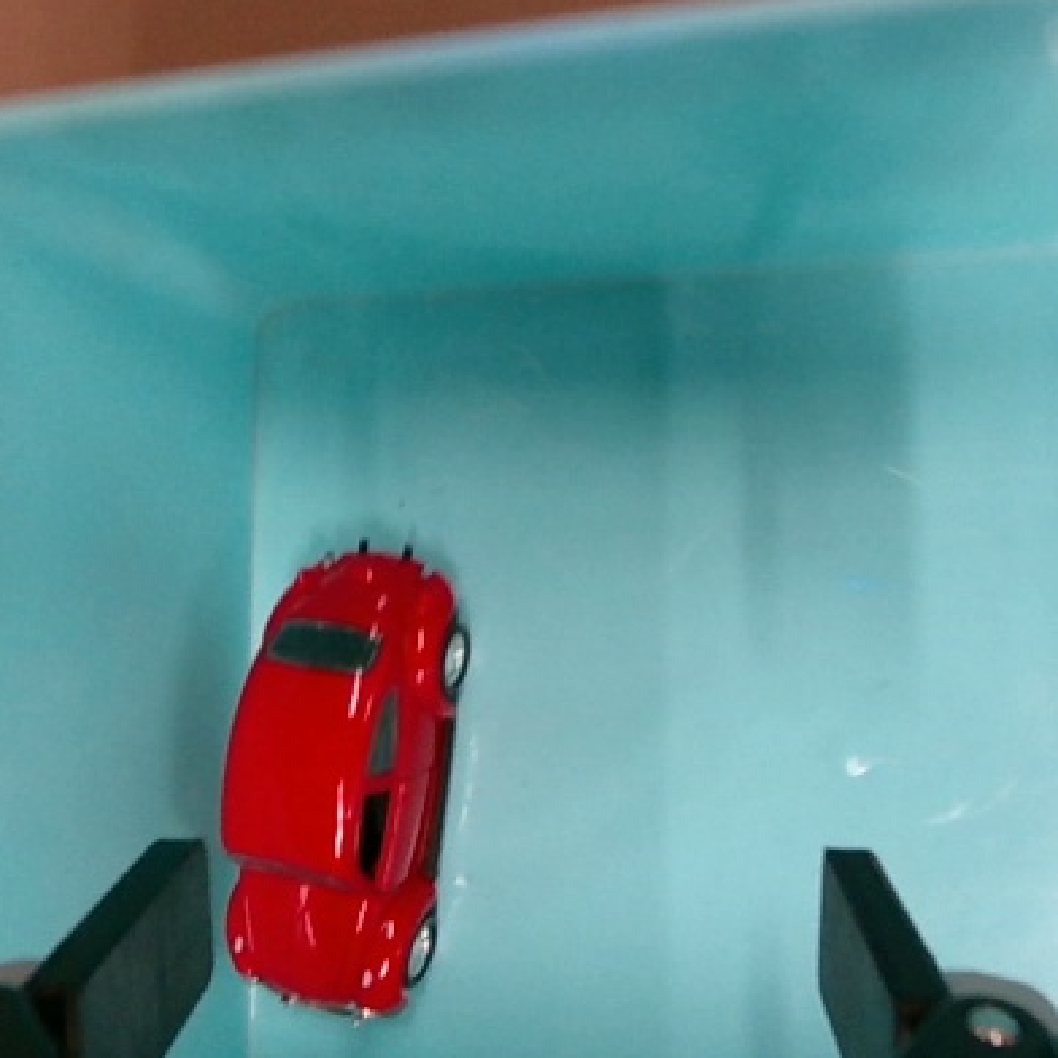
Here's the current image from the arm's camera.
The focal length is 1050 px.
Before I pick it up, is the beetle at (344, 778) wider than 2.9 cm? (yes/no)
Yes.
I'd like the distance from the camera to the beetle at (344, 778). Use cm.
22.4 cm.
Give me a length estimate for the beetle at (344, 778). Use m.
0.105 m.
